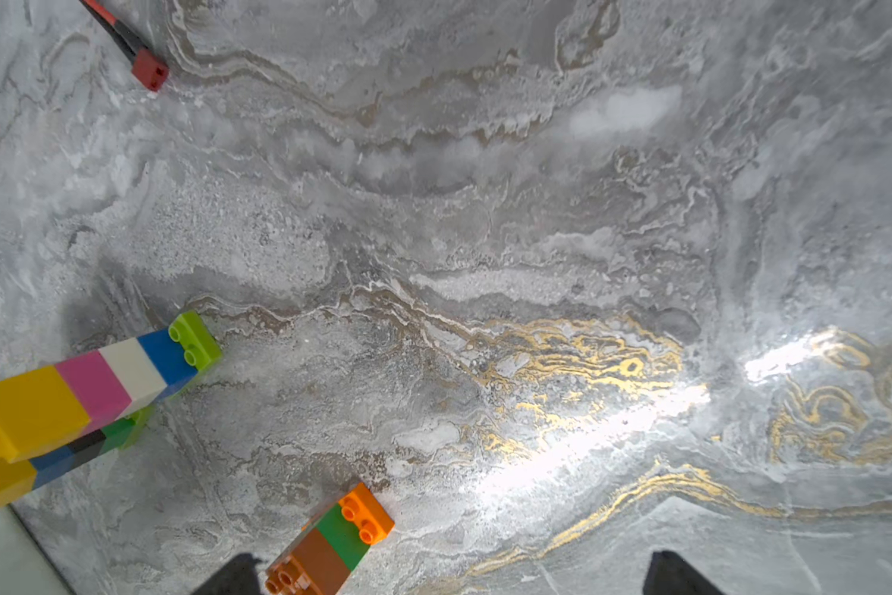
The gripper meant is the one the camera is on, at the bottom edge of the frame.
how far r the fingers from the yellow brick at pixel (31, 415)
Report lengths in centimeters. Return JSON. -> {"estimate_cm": 21.8}
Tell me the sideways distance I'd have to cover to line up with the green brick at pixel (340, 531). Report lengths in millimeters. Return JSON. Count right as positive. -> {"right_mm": -69}
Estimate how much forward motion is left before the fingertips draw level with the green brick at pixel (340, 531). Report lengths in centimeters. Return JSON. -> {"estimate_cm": 9.7}
